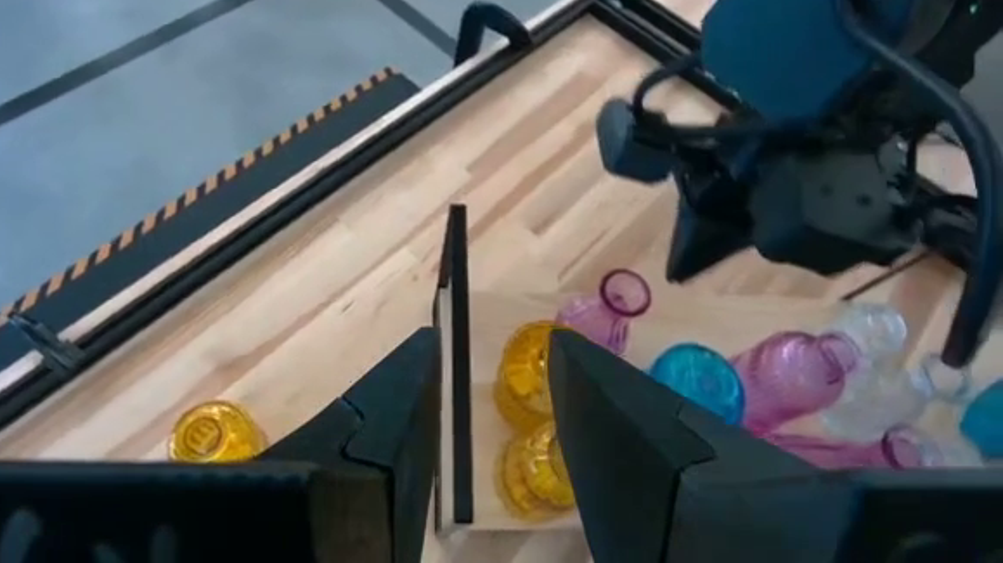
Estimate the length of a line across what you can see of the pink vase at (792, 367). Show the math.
Physical span ≈ 6.6 cm
Opposite edges: (778, 334), (812, 412)
Span in pixels = √((812 − 778)² + (412 − 334)²) = 85 px
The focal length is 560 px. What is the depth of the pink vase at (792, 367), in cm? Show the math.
Depth = focal length × physical span / span in pixels = 560 × 6.6 / 85 = 43.5 cm
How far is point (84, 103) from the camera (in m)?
1.677
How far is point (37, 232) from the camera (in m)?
1.465
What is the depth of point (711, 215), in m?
0.317
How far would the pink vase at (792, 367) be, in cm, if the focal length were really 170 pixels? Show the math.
Depth = focal length × physical span / span in pixels = 170 × 6.6 / 85 = 13.2 cm
